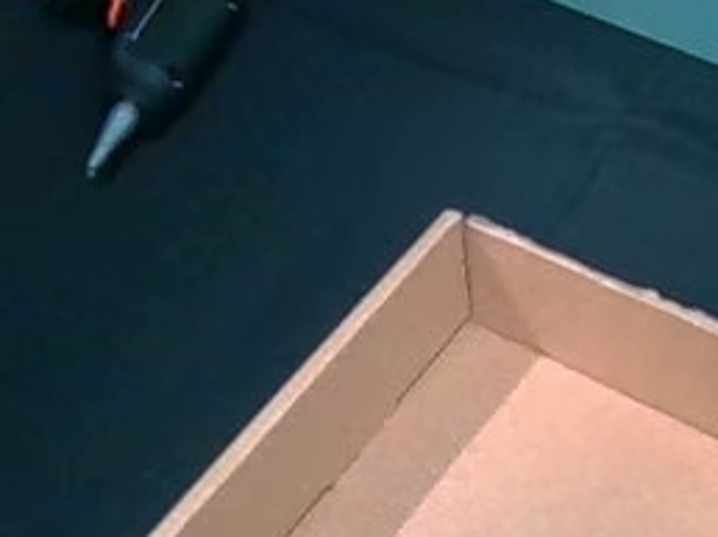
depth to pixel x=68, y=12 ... 42.8 cm.
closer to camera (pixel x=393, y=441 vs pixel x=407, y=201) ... Pixel x=393, y=441.
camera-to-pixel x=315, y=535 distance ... 27.0 cm.
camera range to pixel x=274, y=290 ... 33.0 cm.
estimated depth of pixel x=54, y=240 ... 35.2 cm.
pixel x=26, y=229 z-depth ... 35.7 cm.
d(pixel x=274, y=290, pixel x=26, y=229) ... 8.4 cm.
